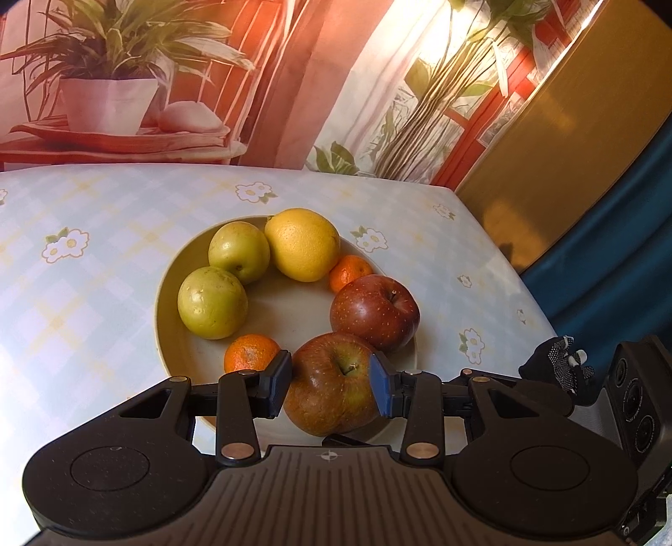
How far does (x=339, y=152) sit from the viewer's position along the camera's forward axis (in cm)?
50.7

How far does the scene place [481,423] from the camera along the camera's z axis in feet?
0.226

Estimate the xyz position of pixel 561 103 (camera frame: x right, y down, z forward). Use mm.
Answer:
(484, -375, 440)

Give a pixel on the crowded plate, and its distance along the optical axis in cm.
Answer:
(168,311), 17.9 cm

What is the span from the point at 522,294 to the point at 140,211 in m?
0.512

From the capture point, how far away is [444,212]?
0.469 m

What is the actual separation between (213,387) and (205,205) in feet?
0.744

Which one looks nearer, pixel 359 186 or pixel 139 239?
pixel 139 239

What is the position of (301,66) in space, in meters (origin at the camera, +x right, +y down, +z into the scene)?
(-0.037, -0.286, 0.345)

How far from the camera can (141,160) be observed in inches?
13.89

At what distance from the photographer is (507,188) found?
24.88 inches

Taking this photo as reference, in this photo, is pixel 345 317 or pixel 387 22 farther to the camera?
pixel 387 22

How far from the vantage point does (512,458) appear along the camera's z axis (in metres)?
0.052

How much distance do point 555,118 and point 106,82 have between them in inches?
31.02

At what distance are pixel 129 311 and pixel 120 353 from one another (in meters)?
0.032

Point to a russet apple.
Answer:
(332,384)

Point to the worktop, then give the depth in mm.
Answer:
(84, 294), 178 mm

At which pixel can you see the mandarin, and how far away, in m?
(250, 352), 0.176 m

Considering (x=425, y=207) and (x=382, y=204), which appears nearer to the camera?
(x=382, y=204)

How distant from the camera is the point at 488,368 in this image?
299 mm

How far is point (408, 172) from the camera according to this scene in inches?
23.01
